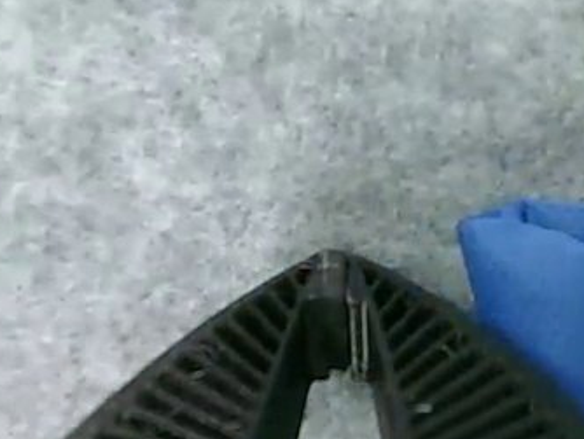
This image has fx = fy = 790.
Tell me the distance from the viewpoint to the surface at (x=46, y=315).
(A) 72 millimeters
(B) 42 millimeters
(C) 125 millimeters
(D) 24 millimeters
C
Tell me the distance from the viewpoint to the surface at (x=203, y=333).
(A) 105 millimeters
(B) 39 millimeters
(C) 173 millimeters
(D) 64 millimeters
A
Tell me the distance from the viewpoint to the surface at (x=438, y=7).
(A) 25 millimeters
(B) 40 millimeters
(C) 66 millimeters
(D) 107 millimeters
D
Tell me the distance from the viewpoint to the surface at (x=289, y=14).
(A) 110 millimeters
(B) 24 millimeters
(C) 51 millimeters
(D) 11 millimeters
A
